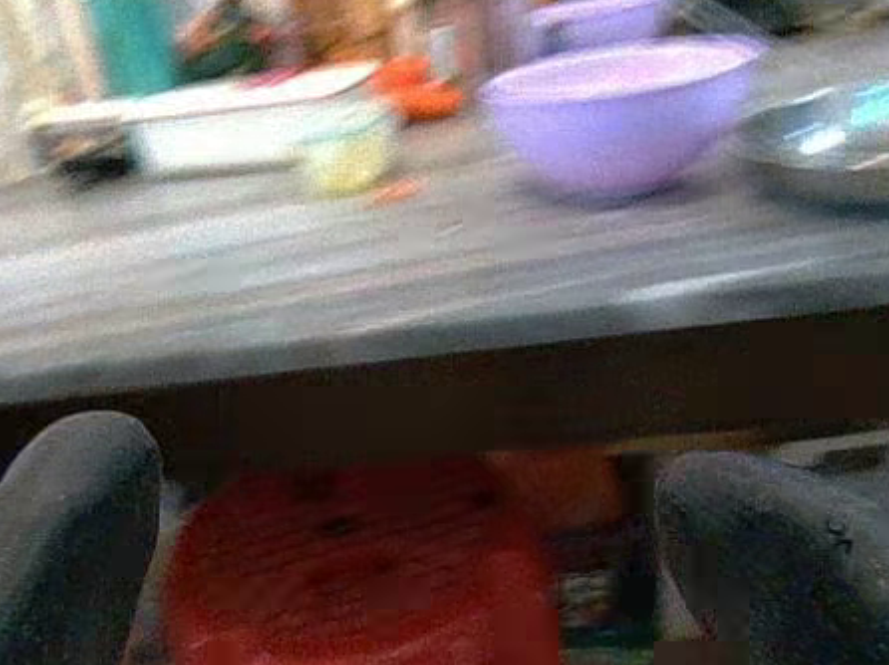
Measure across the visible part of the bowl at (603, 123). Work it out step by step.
True size: about 12.2 cm
Endpoints: (498, 138), (745, 103)
Apparent size = sqrt((745 - 498)^2 + (138 - 103)^2) = 249 px
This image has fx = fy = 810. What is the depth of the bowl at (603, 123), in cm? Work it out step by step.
Distance = focal length * true size / apparent size = 810 * 12.2 / 249 = 39.7 cm
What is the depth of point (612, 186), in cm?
41.8
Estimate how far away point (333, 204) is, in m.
0.52
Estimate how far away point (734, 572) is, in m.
0.09
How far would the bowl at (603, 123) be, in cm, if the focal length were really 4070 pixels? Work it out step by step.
Distance = focal length * true size / apparent size = 4070 * 12.2 / 249 = 199.4 cm
